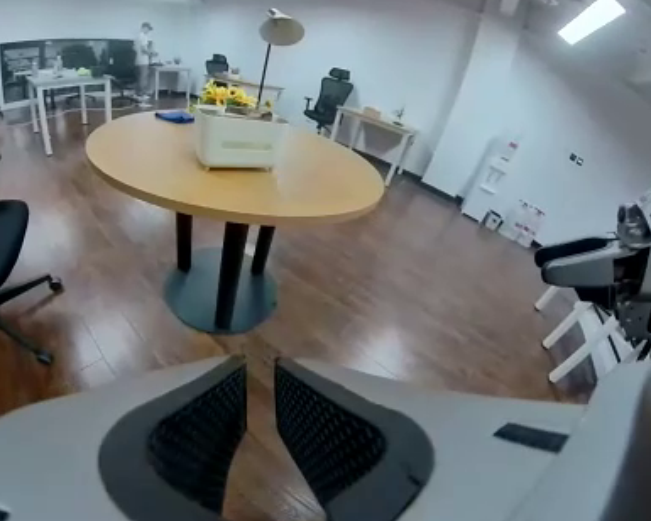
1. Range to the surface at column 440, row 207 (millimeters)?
3300 mm
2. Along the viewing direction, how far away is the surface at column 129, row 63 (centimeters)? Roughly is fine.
308 cm
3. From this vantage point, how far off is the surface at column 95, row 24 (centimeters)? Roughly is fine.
219 cm
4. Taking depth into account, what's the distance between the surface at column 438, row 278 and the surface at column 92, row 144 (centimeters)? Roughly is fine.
212 cm
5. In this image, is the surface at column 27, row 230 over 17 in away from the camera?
yes
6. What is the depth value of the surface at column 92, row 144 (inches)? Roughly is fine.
18 in
